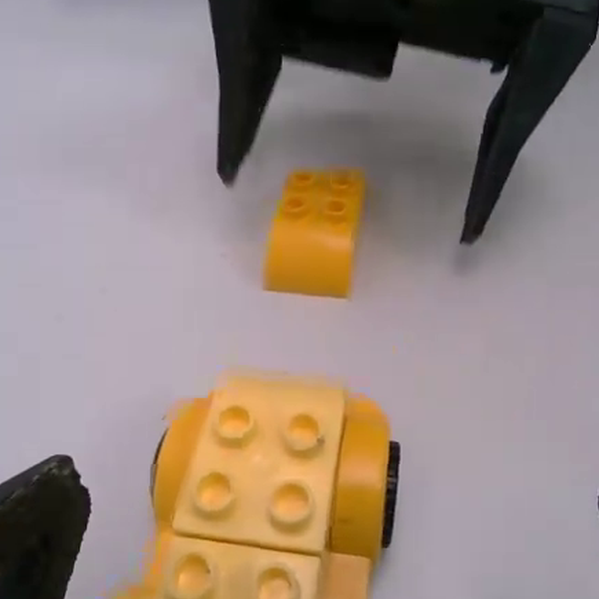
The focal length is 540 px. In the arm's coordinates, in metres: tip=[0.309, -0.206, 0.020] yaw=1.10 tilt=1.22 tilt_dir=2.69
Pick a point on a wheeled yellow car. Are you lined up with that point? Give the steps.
Wheeled yellow car: at (259, 486)
Where the gripper would land if it went straight down: (351, 553)
Offset right in the picture ≈ -0.019 m
Offset up in the picture ≈ 0.009 m
Picture right, in the arm's axes = (cos(yaw), sin(yaw)) = (cos(1.10), sin(1.10)) = (0.454, 0.891)
Picture up, in the arm's axes = (-sin(yaw), cos(yaw)) = (-0.891, 0.454)
Move = offset right × picture right + offset up × picture up = -0.019 × (0.454, 0.891) + 0.009 × (-0.891, 0.454) = (-0.017, -0.013) m
Goal = tip + move = (0.309, -0.206) + (-0.017, -0.013) = (0.292, -0.219) m
Length of the move = √((-0.017)² + (-0.013)²) = 0.021 m
Lined up (within 0.02 m)? 0.021 ≥ 0.02, so no
